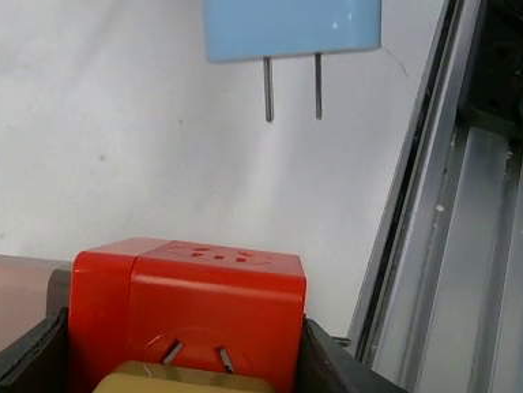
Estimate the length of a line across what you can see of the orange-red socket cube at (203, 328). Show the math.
Physical size: about 5.7 cm
Edges: (70, 328), (301, 328)
Apparent size = 301 - 70 = 231 px
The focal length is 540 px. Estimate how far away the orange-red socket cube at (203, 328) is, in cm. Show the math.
Distance = focal length * physical size / apparent size = 540 * 5.7 / 231 = 13.3 cm
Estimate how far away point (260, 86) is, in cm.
28.8
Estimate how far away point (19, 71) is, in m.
0.281
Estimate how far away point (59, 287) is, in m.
0.154
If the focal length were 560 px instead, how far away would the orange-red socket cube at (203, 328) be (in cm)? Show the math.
Distance = focal length * physical size / apparent size = 560 * 5.7 / 231 = 13.8 cm
